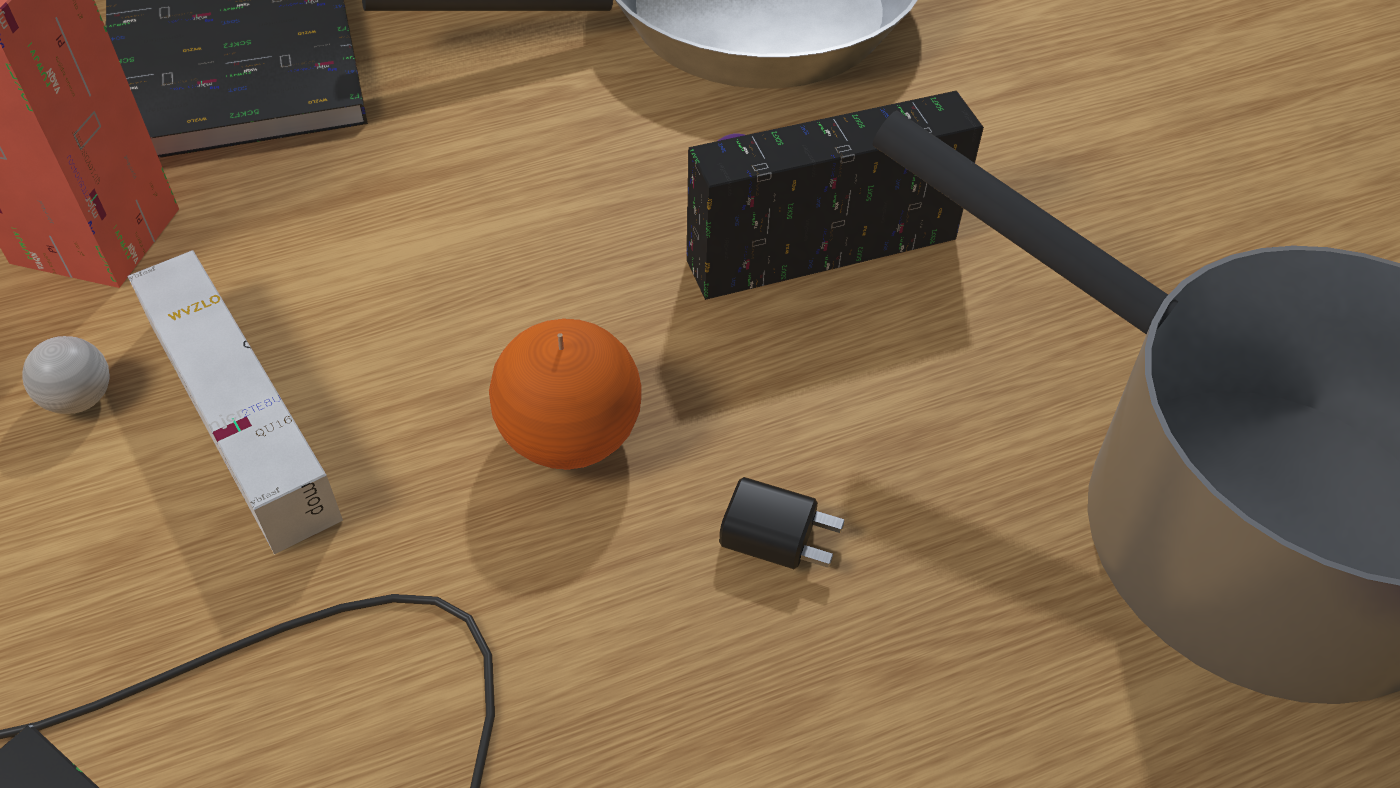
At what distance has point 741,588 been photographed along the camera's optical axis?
0.647 meters

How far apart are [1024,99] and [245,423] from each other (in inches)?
22.44

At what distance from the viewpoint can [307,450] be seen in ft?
2.107

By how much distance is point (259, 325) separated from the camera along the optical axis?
29.56 inches

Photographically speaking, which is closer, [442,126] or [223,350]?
[223,350]

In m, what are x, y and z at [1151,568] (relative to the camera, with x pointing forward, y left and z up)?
(0.614, -0.218, -0.084)

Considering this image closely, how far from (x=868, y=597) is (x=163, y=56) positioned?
2.018 feet

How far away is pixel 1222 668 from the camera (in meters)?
0.616

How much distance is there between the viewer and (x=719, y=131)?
0.869 m

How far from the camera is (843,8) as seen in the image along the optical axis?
95.5 cm

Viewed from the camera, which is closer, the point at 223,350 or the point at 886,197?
the point at 223,350

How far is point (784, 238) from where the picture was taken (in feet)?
2.466

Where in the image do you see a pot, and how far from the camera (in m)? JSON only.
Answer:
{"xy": [1258, 425], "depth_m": 0.714}

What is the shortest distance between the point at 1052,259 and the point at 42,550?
21.09 inches

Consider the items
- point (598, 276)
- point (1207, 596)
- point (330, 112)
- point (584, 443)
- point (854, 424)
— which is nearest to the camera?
point (1207, 596)

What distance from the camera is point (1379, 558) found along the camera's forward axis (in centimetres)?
66.1

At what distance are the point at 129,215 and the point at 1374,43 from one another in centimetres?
88.0

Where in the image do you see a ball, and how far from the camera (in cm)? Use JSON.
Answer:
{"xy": [65, 375], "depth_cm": 67.7}

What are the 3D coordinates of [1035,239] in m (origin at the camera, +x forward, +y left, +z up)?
(0.636, -0.168, 0.077)
